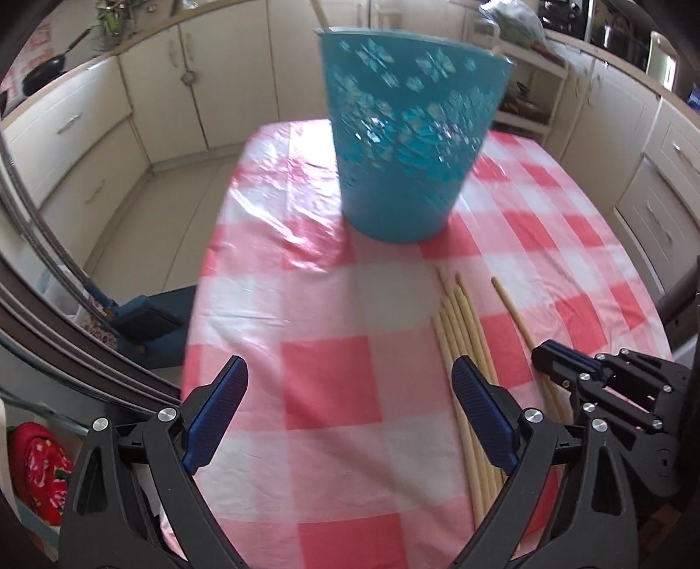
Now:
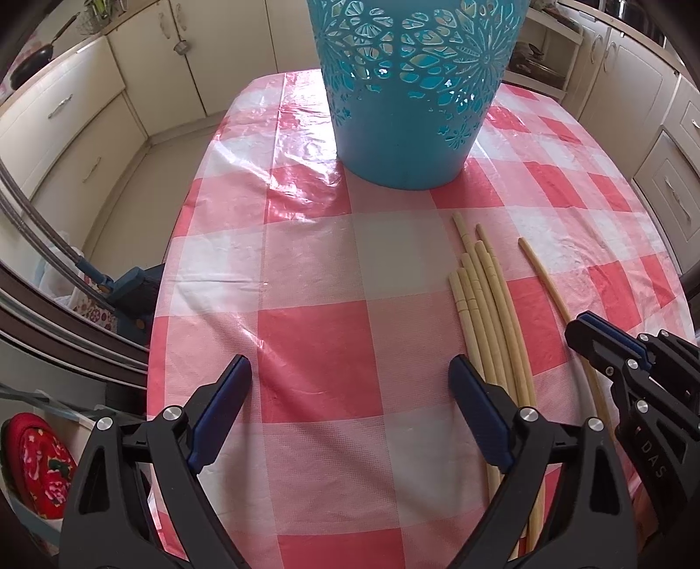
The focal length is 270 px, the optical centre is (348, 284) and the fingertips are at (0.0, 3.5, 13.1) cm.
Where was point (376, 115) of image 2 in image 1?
[378, 186]
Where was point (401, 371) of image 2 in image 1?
[396, 388]
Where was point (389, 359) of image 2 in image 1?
[387, 379]
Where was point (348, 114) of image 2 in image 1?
[354, 182]
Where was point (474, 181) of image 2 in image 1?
[456, 233]
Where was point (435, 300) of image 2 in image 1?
[422, 334]
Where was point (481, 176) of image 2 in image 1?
[462, 227]
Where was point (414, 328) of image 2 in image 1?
[406, 356]
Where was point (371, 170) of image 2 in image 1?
[370, 227]
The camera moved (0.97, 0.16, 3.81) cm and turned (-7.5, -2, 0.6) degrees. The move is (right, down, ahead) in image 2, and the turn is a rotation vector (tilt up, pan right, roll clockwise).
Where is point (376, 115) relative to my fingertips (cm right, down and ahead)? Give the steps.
In image 1: (378, 186)
Lens distortion: too large to triangulate
Estimated depth ≈ 12.2 cm
Right of the camera ≈ 1.5 cm
Down from the camera ≈ -8.9 cm
From the fingertips = (right, down, depth) - fingertips = (1.5, -8.9, 12.2) - (0.0, 3.5, 13.1) = (1.5, -12.4, -0.9) cm
Between the fingers? no
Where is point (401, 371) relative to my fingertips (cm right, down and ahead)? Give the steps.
In image 1: (396, 388)
Lens distortion: too large to triangulate
Estimated depth ≈ 11.6 cm
Right of the camera ≈ 2.4 cm
Down from the camera ≈ 4.0 cm
From the fingertips = (right, down, depth) - fingertips = (2.4, 4.0, 11.6) - (0.0, 3.5, 13.1) = (2.4, 0.5, -1.5) cm
Between the fingers? maybe
